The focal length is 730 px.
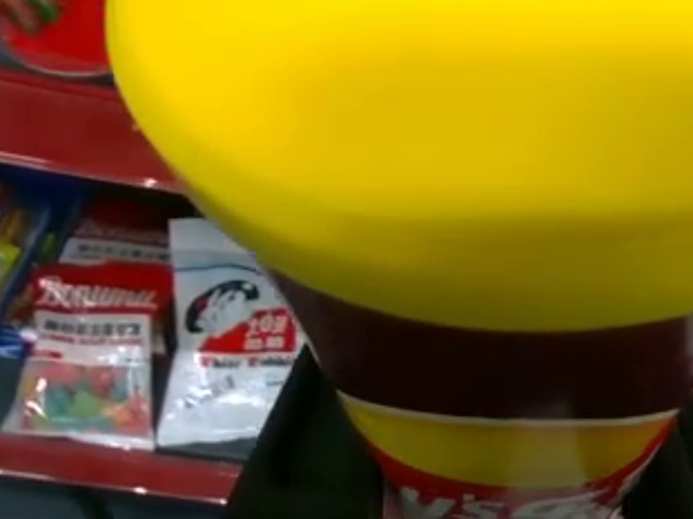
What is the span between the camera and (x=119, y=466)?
2.154 feet

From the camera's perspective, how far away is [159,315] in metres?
0.684

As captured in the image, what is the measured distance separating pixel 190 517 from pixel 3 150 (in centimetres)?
76.9

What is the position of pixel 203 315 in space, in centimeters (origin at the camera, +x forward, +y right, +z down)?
(68.3, -12.9, 5.2)

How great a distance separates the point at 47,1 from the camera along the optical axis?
0.296 m

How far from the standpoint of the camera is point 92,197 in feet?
2.643

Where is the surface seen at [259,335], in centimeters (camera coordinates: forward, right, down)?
(67.8, -7.9, 7.0)

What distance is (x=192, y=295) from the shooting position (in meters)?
0.691

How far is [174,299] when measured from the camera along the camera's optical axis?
0.693 m

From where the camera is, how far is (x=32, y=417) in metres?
0.651

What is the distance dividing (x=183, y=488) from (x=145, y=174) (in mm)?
403

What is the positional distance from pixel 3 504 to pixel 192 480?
1.575 feet

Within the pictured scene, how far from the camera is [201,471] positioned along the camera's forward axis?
0.650m

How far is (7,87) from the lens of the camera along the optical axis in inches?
12.81

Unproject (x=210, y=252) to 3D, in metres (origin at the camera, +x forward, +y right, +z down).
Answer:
(0.711, -0.127, -0.004)

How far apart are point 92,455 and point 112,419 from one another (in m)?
0.035
